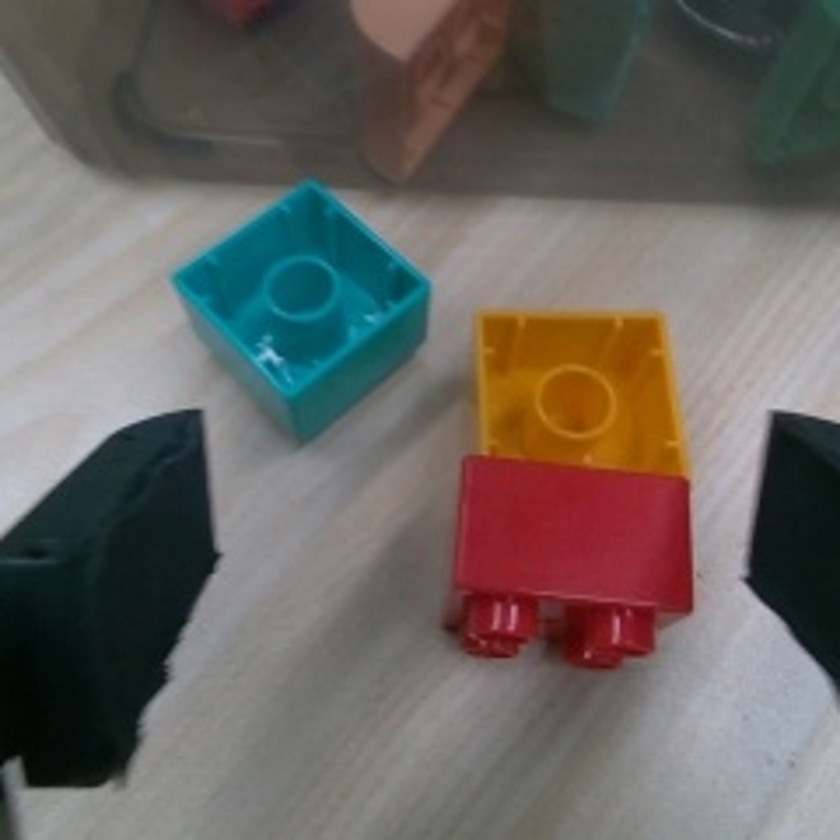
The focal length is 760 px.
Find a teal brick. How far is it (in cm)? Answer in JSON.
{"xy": [309, 306], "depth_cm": 13.8}
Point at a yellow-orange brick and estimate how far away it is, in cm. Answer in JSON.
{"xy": [582, 390], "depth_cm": 12.5}
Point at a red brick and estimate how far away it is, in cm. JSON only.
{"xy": [575, 540], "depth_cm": 10.3}
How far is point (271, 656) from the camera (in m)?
0.126
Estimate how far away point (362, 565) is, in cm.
13.2
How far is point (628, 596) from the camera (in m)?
0.101
